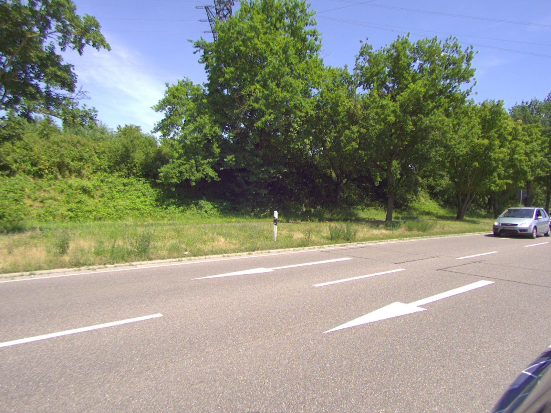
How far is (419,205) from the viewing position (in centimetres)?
4190

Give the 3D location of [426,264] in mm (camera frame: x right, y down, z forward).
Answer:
(3780, 1413, 8842)

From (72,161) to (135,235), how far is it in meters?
12.4

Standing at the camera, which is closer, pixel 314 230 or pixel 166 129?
pixel 314 230

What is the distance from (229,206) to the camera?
22357mm

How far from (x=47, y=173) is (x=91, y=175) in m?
2.24

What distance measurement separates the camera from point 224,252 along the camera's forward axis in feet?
33.2

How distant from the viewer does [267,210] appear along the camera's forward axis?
23653 millimetres

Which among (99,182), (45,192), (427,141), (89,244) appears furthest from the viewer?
(427,141)

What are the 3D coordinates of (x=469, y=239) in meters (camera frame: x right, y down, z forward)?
(8.77, 1.42, 15.98)

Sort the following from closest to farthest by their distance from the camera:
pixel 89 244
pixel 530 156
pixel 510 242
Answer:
1. pixel 89 244
2. pixel 510 242
3. pixel 530 156

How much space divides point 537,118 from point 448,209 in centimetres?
1320

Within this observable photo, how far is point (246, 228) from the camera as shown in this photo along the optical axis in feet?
43.7

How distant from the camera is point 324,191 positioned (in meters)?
34.4

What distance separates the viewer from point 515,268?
28.2 feet

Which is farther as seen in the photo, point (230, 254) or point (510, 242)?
point (510, 242)

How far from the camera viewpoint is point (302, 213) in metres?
25.7

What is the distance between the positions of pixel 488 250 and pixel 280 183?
63.0 ft

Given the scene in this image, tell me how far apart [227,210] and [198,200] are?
1.93 meters

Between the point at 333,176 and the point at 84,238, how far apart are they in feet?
95.6

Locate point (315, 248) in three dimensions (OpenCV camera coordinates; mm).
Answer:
(1371, 1404, 11972)

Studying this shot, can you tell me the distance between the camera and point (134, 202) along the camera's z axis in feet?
61.5

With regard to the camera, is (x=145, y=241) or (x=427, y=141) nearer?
(x=145, y=241)
